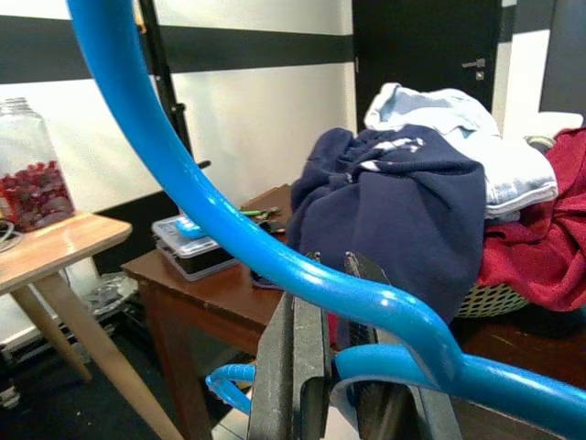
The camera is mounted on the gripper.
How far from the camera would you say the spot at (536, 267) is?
~11.1 inches
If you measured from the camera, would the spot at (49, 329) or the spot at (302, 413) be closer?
The spot at (302, 413)
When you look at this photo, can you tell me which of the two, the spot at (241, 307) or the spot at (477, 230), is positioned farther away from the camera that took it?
The spot at (241, 307)
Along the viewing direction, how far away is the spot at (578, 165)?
~12.5 inches
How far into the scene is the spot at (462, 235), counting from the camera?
~10.7 inches
